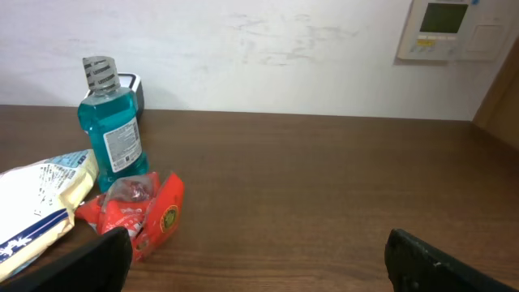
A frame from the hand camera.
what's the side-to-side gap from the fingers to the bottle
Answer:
Something like 17.3 cm to the left.
